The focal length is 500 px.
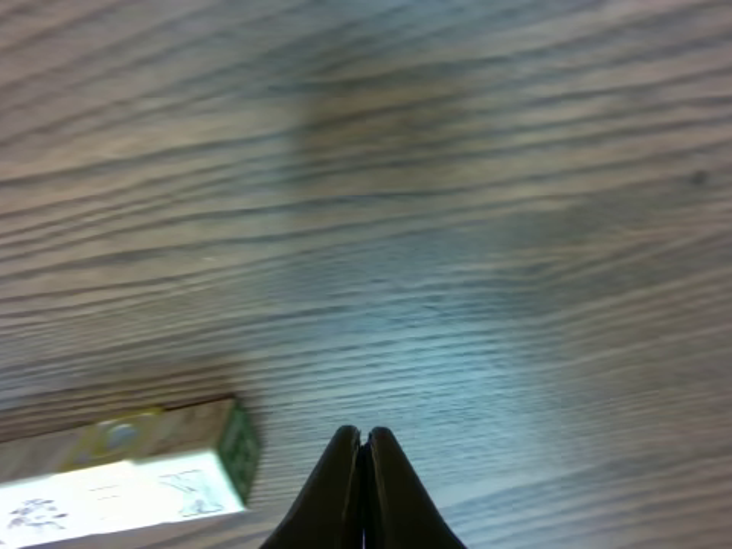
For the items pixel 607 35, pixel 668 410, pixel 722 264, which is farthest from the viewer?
pixel 668 410

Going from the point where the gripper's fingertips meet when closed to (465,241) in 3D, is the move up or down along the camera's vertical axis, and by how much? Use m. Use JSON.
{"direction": "up", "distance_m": 0.045}

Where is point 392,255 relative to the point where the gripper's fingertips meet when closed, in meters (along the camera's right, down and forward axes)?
(0.010, -0.041, 0.069)

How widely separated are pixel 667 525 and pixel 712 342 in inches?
3.52

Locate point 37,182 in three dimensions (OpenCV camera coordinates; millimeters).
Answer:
(-107, -30, 158)

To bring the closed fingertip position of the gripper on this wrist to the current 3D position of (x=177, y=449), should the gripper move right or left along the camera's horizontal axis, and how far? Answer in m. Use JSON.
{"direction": "left", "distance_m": 0.063}

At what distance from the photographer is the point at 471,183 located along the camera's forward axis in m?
0.15

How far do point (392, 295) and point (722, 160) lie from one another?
0.356 feet

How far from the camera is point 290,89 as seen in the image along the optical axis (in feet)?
0.47

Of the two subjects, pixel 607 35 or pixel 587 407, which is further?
pixel 587 407

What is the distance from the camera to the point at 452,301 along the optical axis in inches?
6.69

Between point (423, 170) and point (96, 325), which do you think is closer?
point (423, 170)

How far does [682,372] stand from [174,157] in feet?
0.62

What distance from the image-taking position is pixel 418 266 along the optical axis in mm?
165

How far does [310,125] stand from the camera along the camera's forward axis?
14.8 centimetres

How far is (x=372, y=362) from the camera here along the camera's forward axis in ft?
0.59

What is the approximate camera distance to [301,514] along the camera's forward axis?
2.43 inches

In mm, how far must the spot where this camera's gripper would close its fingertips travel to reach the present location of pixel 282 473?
123

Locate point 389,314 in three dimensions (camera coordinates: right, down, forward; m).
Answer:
(0.008, 0.014, 0.173)

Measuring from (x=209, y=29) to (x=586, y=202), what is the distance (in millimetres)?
123

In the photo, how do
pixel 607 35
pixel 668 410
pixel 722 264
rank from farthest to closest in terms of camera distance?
pixel 668 410
pixel 722 264
pixel 607 35

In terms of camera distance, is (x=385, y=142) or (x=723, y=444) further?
(x=723, y=444)

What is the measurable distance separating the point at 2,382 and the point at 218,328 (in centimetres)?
9.3

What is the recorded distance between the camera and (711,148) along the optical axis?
0.482 ft

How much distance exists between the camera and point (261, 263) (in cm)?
16.6

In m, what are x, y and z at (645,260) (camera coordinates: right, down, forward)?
(0.091, -0.005, 0.161)

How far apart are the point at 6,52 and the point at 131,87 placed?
0.04m
